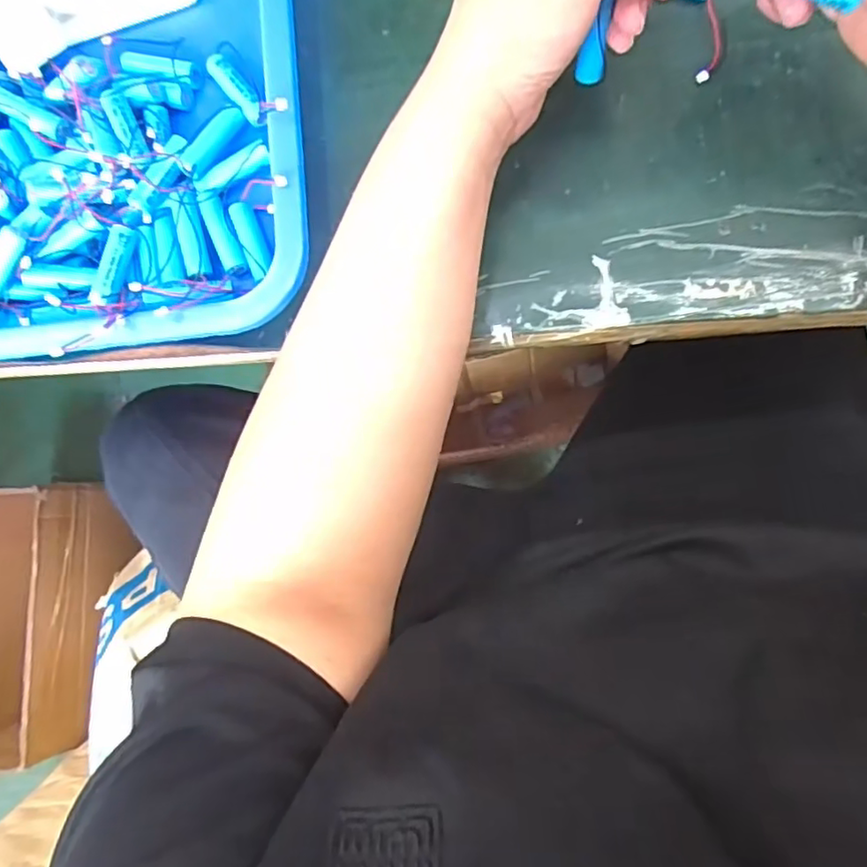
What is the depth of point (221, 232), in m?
0.358
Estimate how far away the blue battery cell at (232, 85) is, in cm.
36.7
